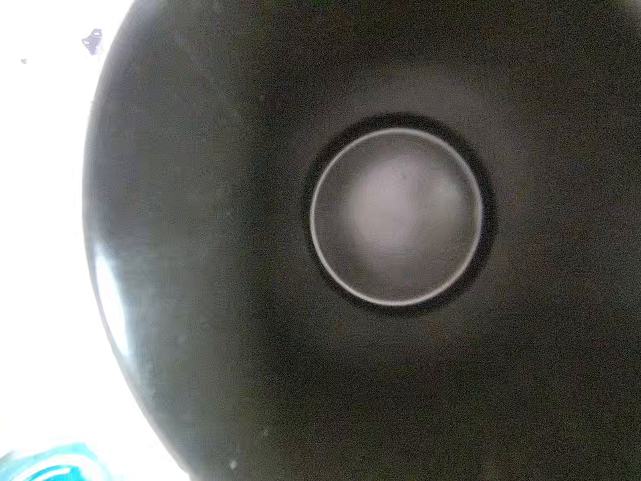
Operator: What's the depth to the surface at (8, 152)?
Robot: 29.6 cm
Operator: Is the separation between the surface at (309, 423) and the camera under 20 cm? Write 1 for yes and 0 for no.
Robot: 1
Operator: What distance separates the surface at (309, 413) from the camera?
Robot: 9.0 cm
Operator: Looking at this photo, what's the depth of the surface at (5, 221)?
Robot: 26.0 cm
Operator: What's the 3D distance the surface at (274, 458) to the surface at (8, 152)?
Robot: 42.6 cm
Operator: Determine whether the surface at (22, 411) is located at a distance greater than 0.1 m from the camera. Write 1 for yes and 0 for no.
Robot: 1
